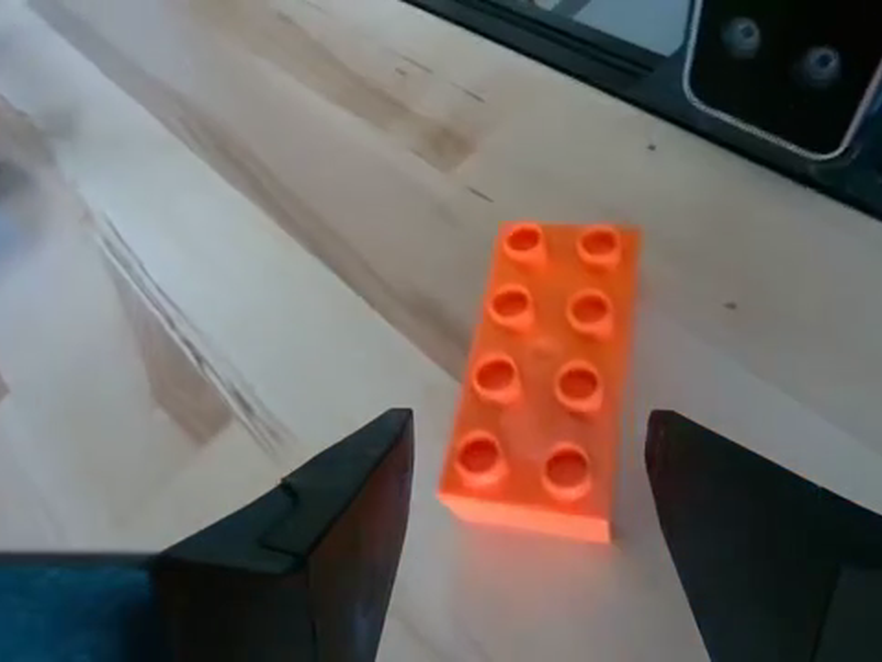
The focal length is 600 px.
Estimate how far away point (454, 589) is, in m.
0.122
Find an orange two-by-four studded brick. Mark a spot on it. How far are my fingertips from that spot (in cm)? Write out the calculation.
Where the fingertips would meet: pixel (542, 440), depth ≈ 11.0 cm
Orange two-by-four studded brick: pixel (533, 444), depth ≈ 11.0 cm
Forward = object depth - fingertip depth = 11.0 - 11.0 = 0.0 cm
Right of the fingertips ≈ -0.2 cm
Down from the fingertips ≈ 0.1 cm
Distance = sqrt(forward^2 + right^2 + down^2) = sqrt(0.0^2 + (-0.2)^2 + 0.1^2) = 0.2 cm
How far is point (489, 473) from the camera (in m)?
0.107
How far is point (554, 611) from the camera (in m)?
0.116
